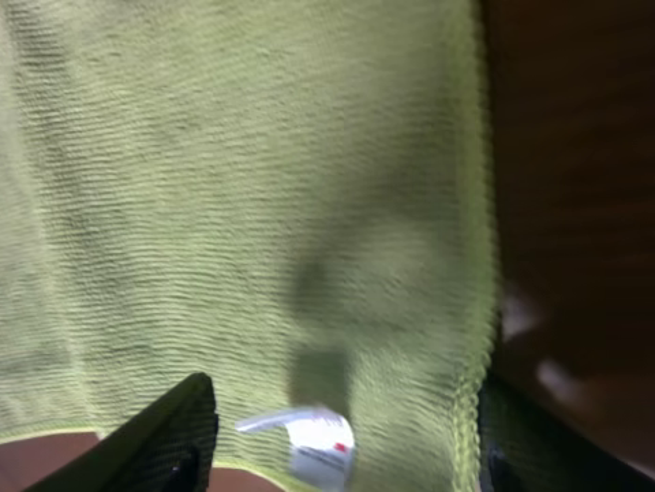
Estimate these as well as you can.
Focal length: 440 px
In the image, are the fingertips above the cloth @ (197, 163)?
no
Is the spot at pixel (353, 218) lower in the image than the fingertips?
no
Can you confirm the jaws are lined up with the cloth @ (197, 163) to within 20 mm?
no
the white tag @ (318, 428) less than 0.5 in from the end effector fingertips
no
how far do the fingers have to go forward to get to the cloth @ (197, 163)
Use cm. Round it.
~4 cm
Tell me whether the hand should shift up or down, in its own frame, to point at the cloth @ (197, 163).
up
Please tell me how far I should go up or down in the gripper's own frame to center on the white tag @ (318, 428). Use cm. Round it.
down by 2 cm
